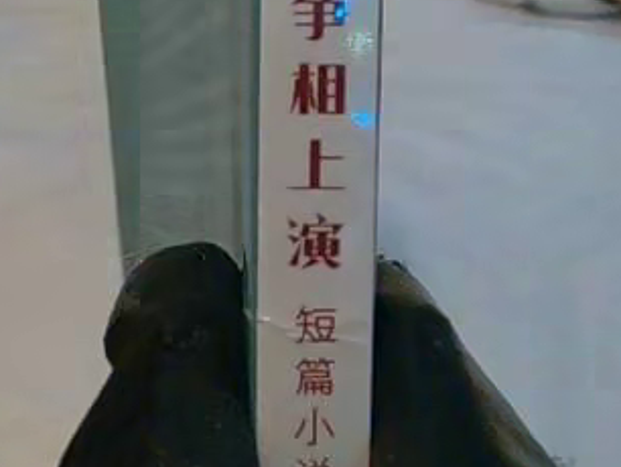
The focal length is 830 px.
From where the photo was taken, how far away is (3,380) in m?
0.29

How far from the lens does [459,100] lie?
1.290ft

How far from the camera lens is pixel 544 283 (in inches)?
12.70

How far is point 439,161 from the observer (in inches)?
14.36

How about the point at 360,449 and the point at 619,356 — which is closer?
the point at 360,449

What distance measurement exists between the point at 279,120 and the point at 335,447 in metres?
0.03

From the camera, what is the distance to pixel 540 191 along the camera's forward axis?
35.3 centimetres

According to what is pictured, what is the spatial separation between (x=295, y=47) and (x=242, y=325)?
0.03 meters

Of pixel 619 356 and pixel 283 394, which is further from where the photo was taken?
pixel 619 356

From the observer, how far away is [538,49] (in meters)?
0.42

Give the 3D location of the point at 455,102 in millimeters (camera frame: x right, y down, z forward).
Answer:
(66, -61, 392)

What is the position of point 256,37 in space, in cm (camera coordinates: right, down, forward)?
(-0.5, -1.7, 6.9)

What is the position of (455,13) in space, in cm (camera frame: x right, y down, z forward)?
(7.5, -11.6, 44.0)

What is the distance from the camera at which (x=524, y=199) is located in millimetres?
350

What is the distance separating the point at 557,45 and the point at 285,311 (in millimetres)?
385

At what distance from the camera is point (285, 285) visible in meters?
0.07

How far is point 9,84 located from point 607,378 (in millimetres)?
308

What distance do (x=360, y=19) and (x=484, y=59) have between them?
0.36m

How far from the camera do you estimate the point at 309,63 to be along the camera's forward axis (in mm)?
67
